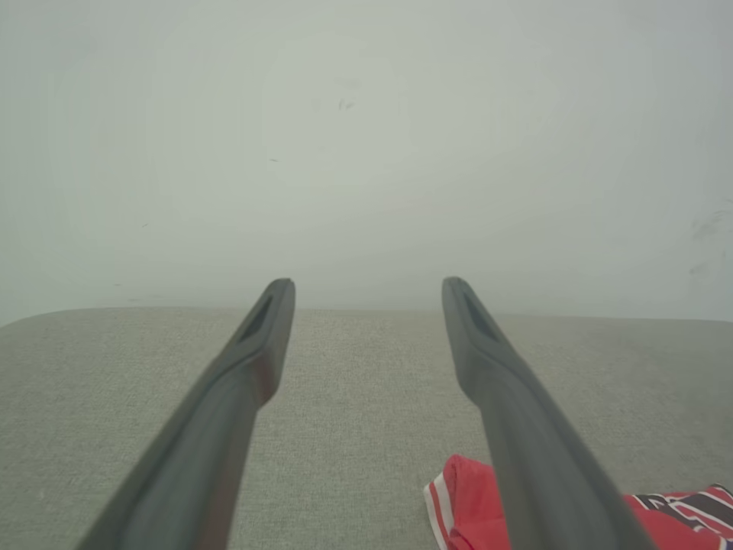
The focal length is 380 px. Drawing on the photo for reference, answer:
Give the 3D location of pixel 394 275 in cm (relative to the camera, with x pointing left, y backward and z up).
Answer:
(-5.1, -67.0, 0.0)

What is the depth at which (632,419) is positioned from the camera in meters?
0.32

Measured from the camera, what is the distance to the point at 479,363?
7.7 cm

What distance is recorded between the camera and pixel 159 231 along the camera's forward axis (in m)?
0.62

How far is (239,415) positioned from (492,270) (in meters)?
0.66

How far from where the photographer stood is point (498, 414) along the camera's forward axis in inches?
2.74

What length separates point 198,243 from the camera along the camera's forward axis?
2.069 ft

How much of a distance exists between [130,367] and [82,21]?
1.590 feet

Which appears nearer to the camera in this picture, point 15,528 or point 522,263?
point 15,528

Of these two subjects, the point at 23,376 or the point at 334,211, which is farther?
the point at 334,211

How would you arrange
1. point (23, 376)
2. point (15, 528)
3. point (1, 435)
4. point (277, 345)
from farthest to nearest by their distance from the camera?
point (23, 376), point (1, 435), point (15, 528), point (277, 345)

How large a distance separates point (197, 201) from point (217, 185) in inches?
1.72

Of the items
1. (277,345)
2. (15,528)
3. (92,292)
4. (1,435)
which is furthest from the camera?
(92,292)

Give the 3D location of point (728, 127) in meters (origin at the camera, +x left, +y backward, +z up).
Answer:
(-0.651, -0.614, 0.264)

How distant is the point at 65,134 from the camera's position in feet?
1.81

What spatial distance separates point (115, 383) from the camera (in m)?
0.33

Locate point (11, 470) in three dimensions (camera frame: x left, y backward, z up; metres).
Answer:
(0.235, -0.248, -0.130)

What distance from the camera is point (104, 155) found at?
56.7 centimetres

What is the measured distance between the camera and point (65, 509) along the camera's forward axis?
22.8 cm

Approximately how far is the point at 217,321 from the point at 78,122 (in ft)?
1.26

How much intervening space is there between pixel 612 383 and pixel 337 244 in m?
0.44

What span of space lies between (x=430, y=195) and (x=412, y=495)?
47.0cm

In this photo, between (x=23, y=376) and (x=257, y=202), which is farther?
(x=257, y=202)
